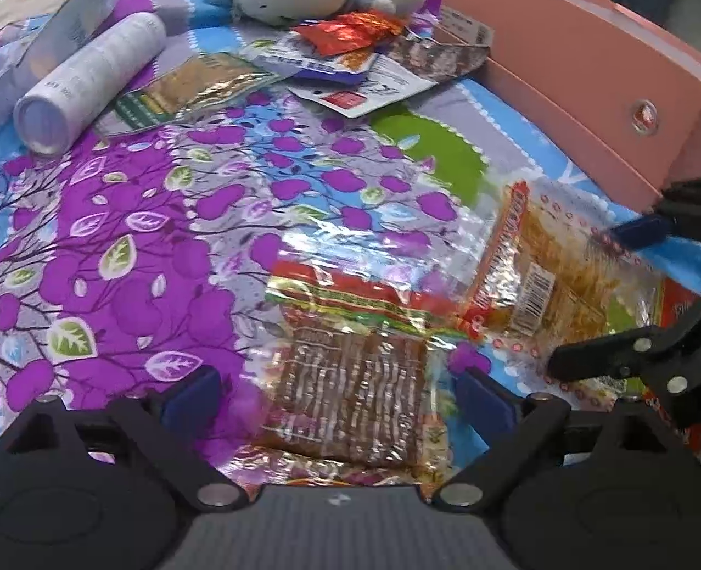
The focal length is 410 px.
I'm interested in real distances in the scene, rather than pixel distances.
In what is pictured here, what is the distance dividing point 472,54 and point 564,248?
0.257 meters

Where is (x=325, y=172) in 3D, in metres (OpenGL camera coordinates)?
(-0.015, 0.067, -0.239)

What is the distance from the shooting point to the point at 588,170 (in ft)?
0.904

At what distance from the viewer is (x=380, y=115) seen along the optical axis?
30.0cm

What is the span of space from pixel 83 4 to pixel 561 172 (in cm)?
41.3

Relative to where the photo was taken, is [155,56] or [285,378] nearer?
[285,378]

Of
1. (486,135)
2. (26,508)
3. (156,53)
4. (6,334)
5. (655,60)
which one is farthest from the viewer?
(156,53)

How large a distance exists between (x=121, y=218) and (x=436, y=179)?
183 mm

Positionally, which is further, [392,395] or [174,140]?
[174,140]

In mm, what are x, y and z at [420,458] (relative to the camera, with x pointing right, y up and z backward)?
(25, -61, -135)

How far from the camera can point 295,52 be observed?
1.046 ft

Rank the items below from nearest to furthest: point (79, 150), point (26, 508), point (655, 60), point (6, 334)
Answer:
point (26, 508) < point (6, 334) < point (655, 60) < point (79, 150)

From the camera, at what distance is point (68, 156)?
0.232 m

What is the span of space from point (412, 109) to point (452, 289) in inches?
7.45

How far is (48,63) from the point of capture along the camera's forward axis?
22.6 cm

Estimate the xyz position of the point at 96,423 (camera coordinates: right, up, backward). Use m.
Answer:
(-0.059, -0.033, -0.079)

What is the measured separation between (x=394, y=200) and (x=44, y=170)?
0.787ft

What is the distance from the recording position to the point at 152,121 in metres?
0.257

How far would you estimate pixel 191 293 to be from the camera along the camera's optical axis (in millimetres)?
169

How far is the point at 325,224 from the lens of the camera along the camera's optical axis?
20.3 centimetres

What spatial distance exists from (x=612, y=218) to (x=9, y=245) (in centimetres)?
37.3

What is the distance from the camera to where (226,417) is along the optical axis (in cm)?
14.0

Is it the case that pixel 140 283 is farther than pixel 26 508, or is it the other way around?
pixel 140 283
